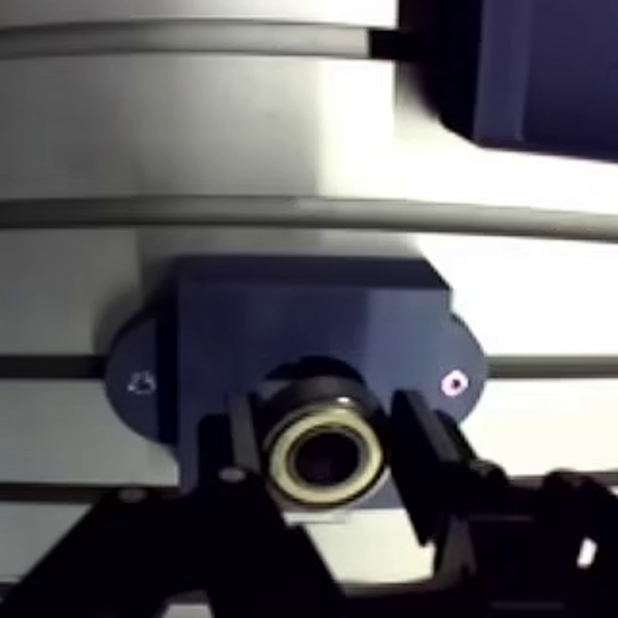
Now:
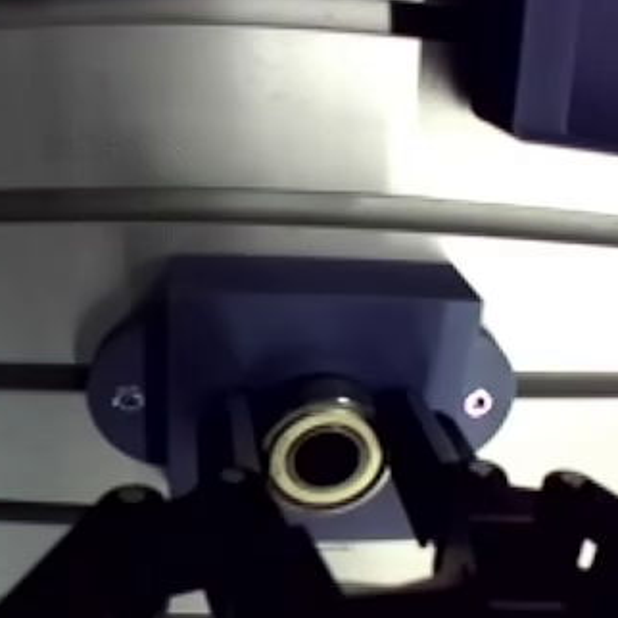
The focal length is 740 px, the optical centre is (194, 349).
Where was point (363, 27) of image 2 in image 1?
[345, 53]
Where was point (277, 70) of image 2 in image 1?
[270, 91]
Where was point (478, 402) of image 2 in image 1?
[454, 382]
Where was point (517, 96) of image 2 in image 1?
[476, 109]
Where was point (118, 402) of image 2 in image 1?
[133, 387]
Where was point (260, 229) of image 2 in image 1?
[256, 231]
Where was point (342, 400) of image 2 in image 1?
moved
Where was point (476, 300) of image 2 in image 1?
[447, 289]
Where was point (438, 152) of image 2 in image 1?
[412, 160]
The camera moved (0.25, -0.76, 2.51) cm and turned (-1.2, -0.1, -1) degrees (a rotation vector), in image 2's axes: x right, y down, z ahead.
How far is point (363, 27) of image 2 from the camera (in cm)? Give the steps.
Same point in image 1: (345, 53)
Lens distortion: too large to triangulate
Depth ~ 16.5 cm
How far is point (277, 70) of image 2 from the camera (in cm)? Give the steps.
Same point in image 1: (270, 91)
Lens distortion: too large to triangulate
Depth ~ 16.5 cm
